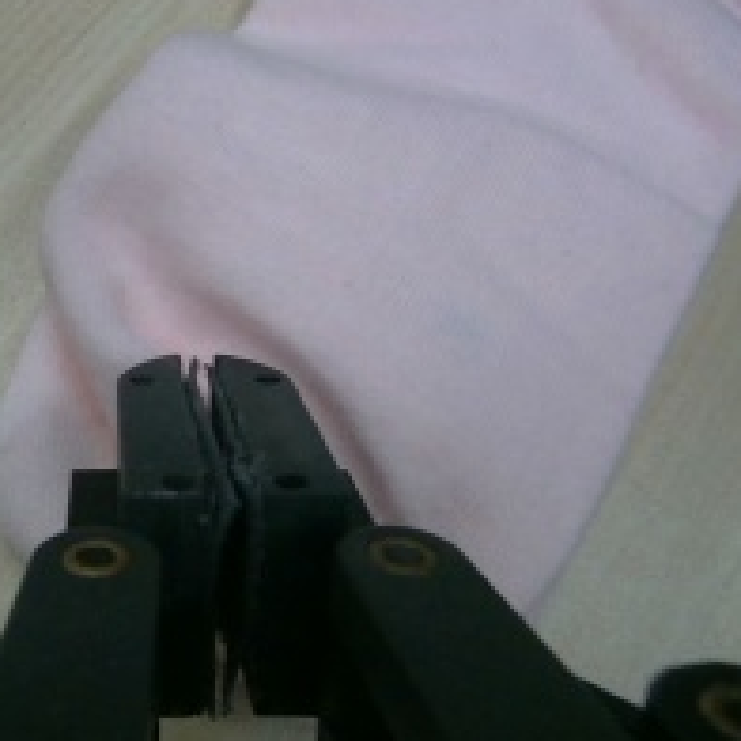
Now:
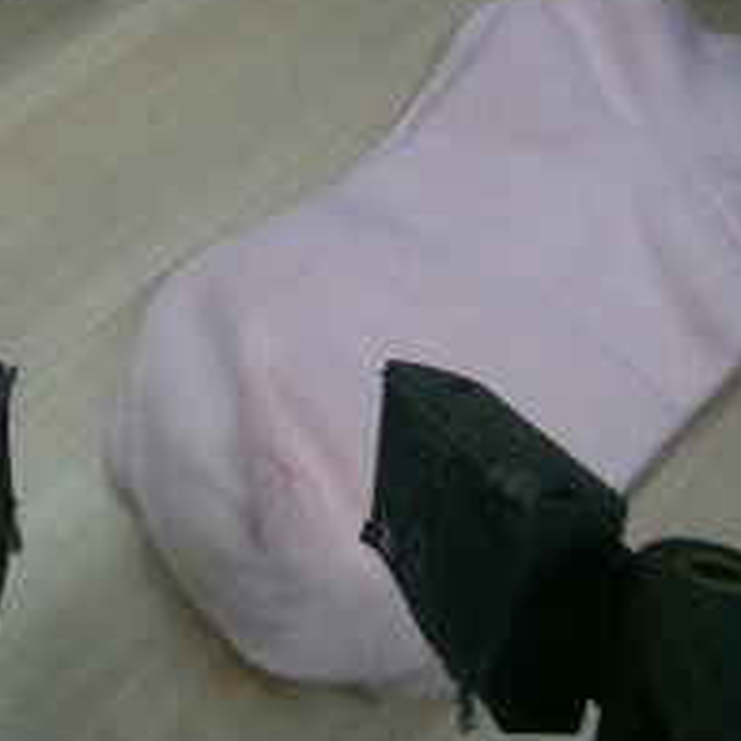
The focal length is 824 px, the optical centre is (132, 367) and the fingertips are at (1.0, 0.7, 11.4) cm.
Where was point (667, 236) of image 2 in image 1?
[629, 12]
